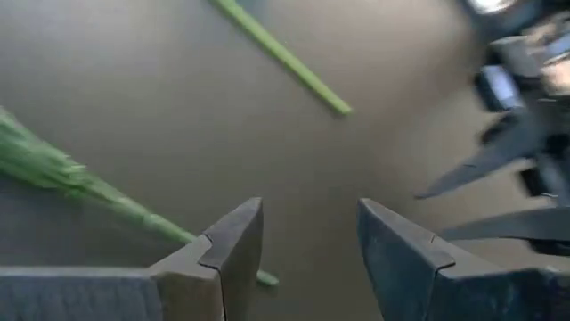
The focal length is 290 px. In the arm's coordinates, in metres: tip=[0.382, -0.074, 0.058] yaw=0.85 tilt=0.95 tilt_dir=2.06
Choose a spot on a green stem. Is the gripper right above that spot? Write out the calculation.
Green stem: pixel (127, 206)
Where the gripper would land: (253, 249)
Gap right in the picture ≈ -0.066 m
Gap up in the picture ≈ 0.014 m
Picture right, in the arm's axes = (cos(yaw), sin(yaw)) = (cos(0.85), sin(0.85)) = (0.660, 0.751)
Picture up, in the arm's axes = (-sin(yaw), cos(yaw)) = (-0.751, 0.660)
Move = gap right × picture right + gap up × picture up = -0.066 × (0.660, 0.751) + 0.014 × (-0.751, 0.660) = (-0.054, -0.040) m
New position = tip + move = (0.382, -0.074) + (-0.054, -0.040) = (0.328, -0.114) m
Length of the move = √((-0.054)² + (-0.040)²) = 0.067 m
Lined up (within 0.02 m)? 0.067 ≥ 0.02, so no
